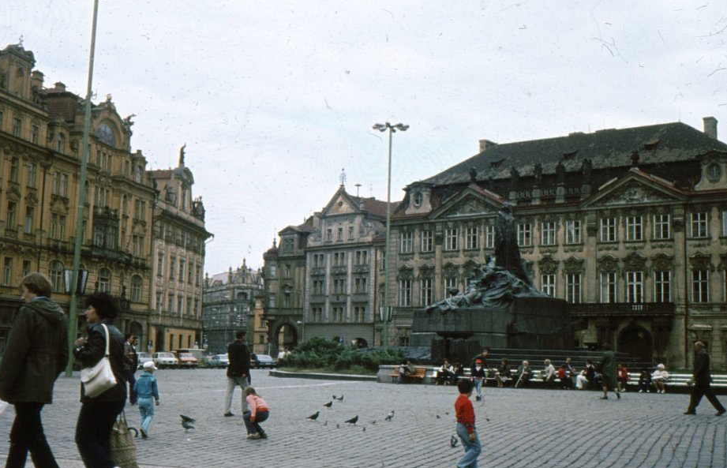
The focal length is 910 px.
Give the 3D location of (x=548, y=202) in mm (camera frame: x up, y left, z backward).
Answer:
(2312, -13587, -66627)

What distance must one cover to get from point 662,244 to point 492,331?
32264 mm

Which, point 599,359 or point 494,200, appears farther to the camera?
point 494,200

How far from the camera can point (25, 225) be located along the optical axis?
57.5 m

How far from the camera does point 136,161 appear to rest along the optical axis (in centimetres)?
7224

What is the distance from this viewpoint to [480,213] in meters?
69.5

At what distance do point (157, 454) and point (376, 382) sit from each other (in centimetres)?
2227

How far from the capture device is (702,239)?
5940 centimetres

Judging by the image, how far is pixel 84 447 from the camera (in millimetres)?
7034

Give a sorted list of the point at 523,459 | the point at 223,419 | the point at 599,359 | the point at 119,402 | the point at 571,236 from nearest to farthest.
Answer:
the point at 119,402
the point at 523,459
the point at 223,419
the point at 599,359
the point at 571,236

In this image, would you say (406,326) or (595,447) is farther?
(406,326)

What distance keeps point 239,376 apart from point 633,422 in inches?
290

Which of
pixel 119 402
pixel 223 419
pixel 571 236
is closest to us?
pixel 119 402

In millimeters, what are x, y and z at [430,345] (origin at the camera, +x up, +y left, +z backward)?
(-4293, -2586, -34993)

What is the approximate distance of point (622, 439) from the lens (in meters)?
13.7

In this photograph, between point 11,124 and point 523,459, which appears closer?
point 523,459

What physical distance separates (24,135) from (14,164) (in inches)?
79.5

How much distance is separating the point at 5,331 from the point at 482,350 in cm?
3304

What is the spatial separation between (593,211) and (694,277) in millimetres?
8302

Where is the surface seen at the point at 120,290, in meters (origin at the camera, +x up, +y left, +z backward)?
(-4.40, 18.82, -69.80)

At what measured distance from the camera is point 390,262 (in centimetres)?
7593

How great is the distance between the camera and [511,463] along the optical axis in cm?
1085

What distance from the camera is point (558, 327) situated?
34861mm
